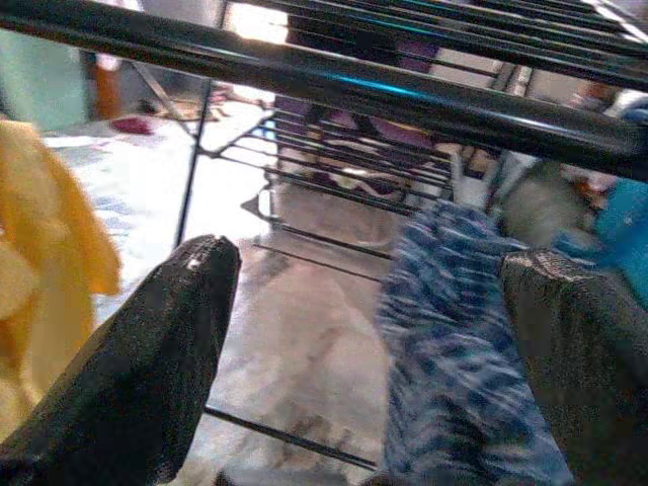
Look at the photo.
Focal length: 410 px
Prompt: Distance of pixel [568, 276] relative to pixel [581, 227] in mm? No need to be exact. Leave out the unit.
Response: 1006

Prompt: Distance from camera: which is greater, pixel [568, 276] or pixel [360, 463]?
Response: pixel [360, 463]

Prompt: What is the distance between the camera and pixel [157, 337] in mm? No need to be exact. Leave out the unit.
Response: 62

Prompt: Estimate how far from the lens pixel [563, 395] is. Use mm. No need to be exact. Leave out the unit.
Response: 75

